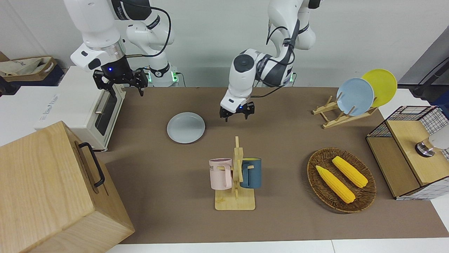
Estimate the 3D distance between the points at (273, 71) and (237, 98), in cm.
15.8
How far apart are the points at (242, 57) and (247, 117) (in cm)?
34.1
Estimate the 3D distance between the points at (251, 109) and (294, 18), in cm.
37.2
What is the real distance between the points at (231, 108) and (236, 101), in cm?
3.6
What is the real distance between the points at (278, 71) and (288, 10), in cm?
21.9
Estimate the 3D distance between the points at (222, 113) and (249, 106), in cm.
11.8
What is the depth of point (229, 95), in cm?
80.6
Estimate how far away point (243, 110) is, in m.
0.920
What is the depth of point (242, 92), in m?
0.774
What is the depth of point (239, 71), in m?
0.694
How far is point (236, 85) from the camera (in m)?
0.738
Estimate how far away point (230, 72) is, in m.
0.723
